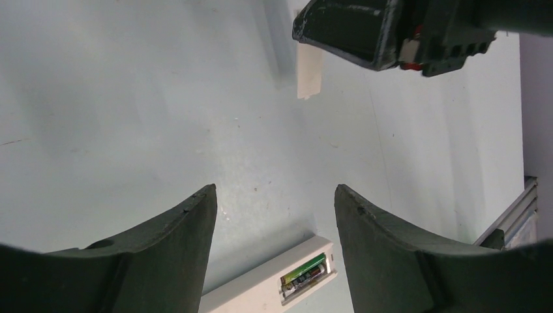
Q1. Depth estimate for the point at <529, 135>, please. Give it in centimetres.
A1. Roughly 58.1 cm.

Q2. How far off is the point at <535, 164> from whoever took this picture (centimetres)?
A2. It's about 59.5 cm away.

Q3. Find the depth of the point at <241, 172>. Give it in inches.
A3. Looks like 8.3 in.

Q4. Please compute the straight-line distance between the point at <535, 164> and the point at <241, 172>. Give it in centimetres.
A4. Straight line: 69.3 cm.

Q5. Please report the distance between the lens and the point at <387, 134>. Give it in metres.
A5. It's 0.307 m away.

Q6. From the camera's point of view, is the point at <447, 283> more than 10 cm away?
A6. Nope.

